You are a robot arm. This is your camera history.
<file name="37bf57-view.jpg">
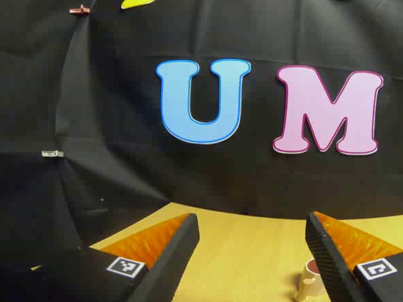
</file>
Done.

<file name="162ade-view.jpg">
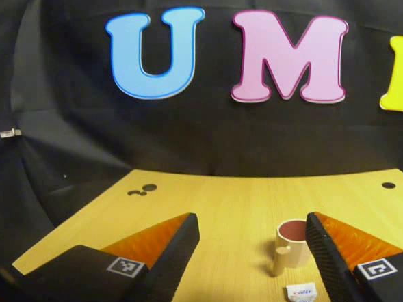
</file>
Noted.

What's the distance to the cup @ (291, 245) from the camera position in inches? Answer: 13.0
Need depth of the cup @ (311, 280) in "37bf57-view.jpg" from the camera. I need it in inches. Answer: 12.9
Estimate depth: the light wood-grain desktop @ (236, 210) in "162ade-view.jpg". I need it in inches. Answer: 22.6
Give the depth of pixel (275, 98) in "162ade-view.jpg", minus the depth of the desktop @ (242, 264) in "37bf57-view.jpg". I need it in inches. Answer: 4.2
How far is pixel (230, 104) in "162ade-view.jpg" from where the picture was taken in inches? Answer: 25.1
